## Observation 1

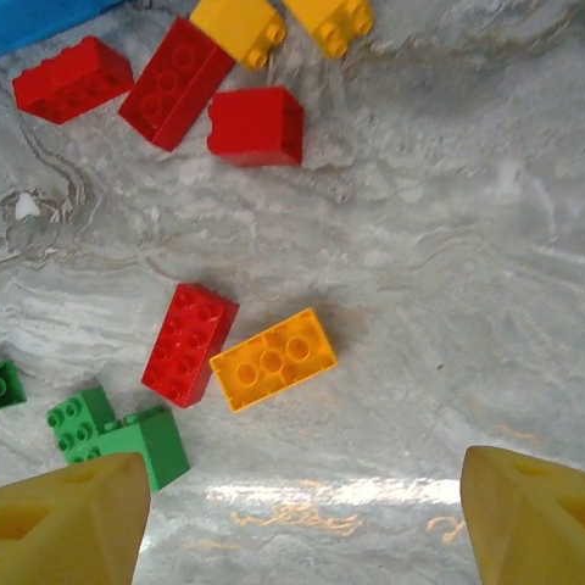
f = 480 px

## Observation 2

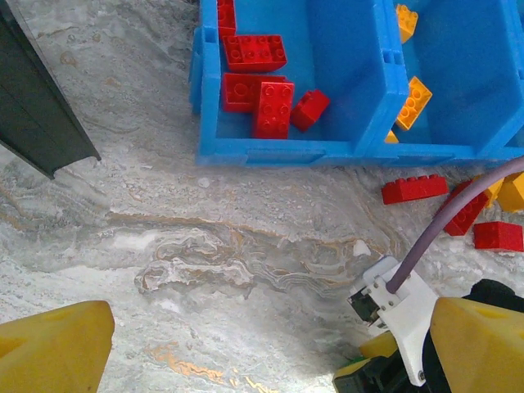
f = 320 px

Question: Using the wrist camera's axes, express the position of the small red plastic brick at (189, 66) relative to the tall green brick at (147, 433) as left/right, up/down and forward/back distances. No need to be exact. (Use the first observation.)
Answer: right by 25mm, then up by 200mm, then back by 7mm

